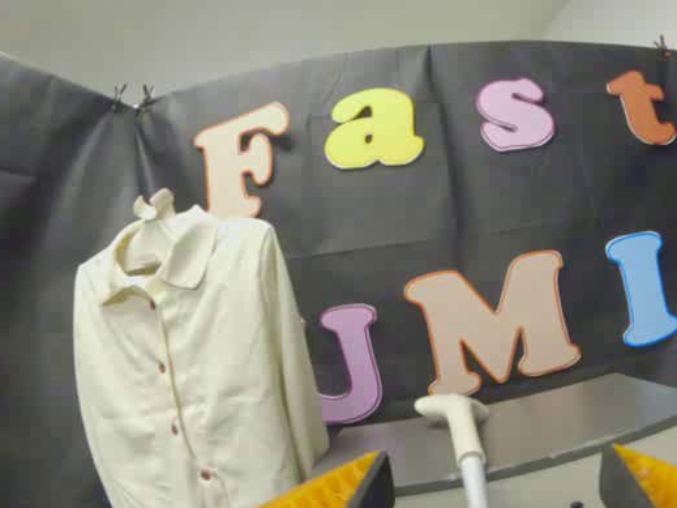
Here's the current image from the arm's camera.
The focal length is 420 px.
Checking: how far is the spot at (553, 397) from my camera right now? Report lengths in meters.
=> Around 0.554 meters
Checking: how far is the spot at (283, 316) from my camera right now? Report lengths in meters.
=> Around 0.573 meters
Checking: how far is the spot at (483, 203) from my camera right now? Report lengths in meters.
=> Around 0.866 meters
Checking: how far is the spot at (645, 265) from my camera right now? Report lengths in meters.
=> Around 0.743 meters
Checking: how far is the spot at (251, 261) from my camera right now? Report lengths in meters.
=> Around 0.574 meters
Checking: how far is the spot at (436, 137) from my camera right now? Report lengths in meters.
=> Around 0.924 meters
